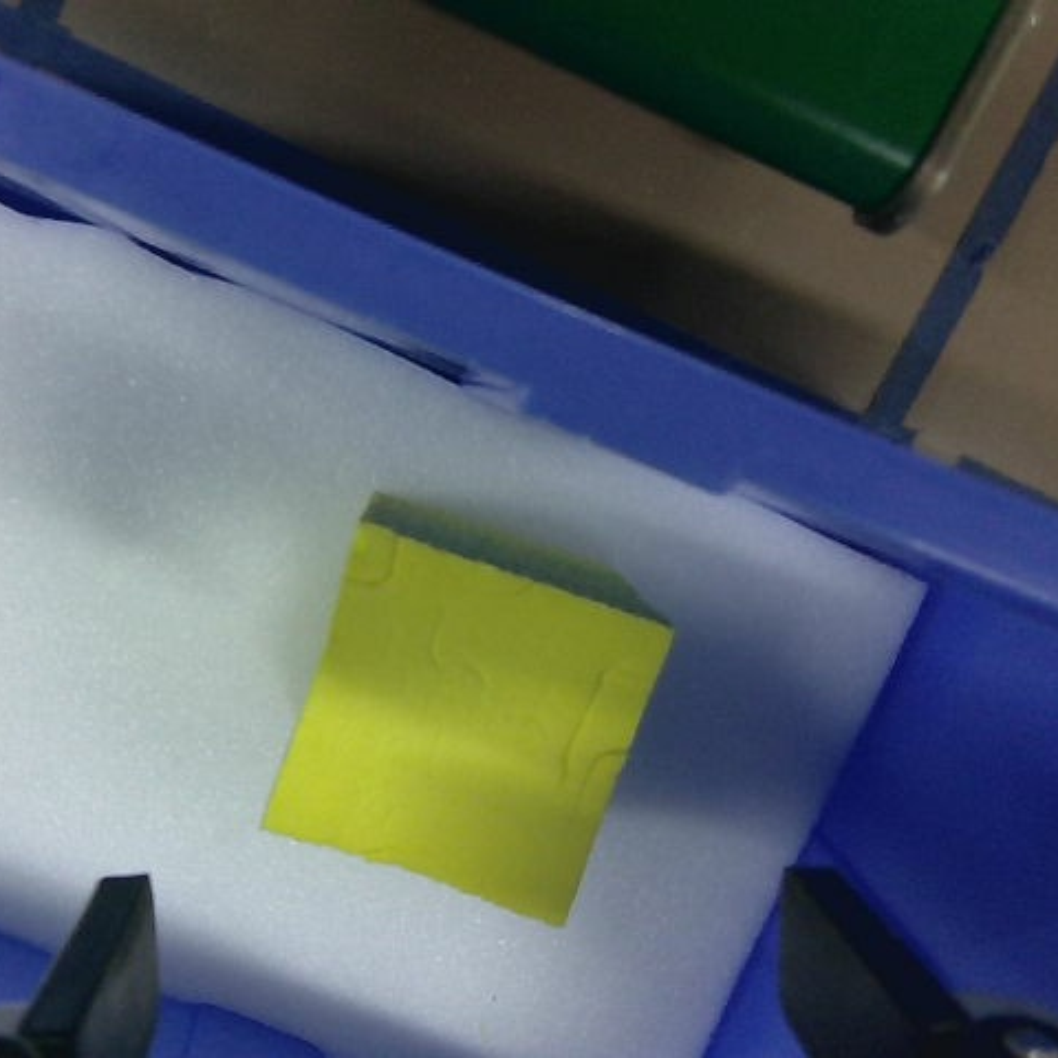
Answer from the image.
What width must the gripper clear to close on the yellow foam cube? A rough figure will do.
0.06 metres

